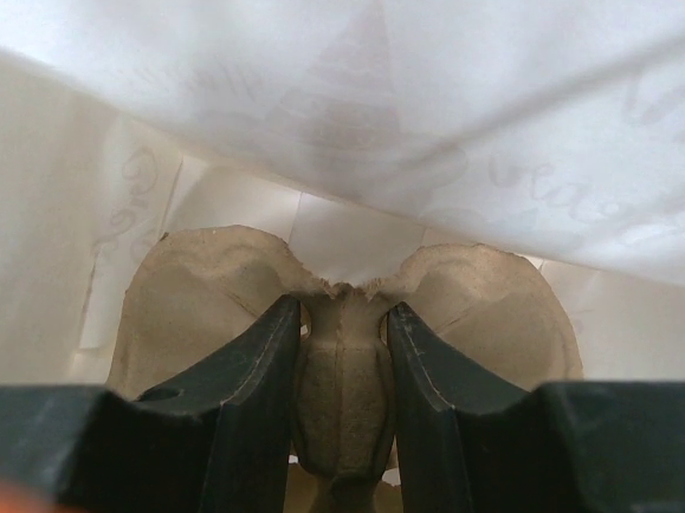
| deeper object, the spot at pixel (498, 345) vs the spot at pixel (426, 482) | the spot at pixel (498, 345) |
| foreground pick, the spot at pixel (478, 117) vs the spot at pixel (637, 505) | the spot at pixel (637, 505) |
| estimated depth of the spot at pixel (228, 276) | 14.2 cm |
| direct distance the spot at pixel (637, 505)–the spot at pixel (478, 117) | 16.0 cm |
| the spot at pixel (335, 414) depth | 11.5 cm |
